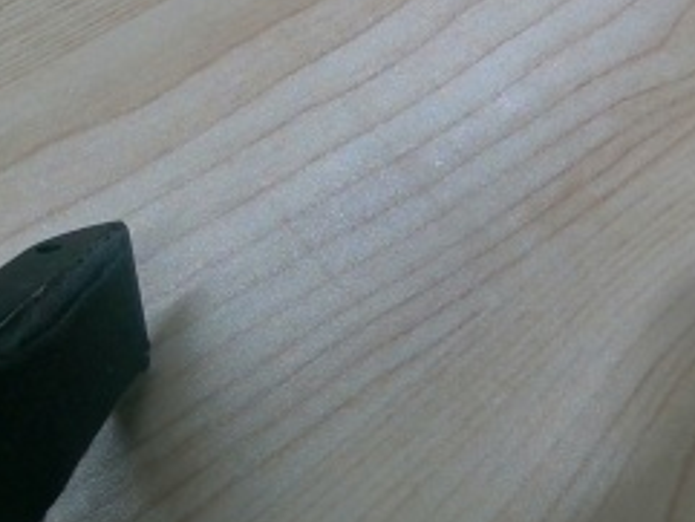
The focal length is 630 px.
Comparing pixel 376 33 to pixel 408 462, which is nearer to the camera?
pixel 408 462

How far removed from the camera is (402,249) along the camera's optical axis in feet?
0.339

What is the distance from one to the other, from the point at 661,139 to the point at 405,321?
5.7 centimetres

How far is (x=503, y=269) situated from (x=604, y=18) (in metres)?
0.057

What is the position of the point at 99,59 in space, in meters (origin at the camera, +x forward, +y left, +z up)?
(0.122, 0.047, 0.038)

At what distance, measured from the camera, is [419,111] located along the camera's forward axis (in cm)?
11.3

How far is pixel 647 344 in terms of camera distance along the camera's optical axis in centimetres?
9.5

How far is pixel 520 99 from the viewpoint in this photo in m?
0.112

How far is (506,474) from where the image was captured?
9.0cm

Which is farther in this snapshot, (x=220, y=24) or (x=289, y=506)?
(x=220, y=24)

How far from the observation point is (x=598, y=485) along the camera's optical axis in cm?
8.8

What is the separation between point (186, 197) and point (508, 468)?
0.069m

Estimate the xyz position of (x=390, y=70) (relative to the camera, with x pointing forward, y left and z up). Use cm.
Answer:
(11.6, -0.8, 3.6)

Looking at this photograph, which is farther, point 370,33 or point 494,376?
point 370,33

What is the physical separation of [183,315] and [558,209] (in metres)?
0.064

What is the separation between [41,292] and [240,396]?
3.7 centimetres

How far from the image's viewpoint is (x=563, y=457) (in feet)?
0.296

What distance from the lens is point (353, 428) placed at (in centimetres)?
9.4

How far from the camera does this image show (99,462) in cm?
9.5

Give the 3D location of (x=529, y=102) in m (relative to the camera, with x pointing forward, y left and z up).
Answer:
(0.112, -0.033, 0.029)

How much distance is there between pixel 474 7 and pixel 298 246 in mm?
60
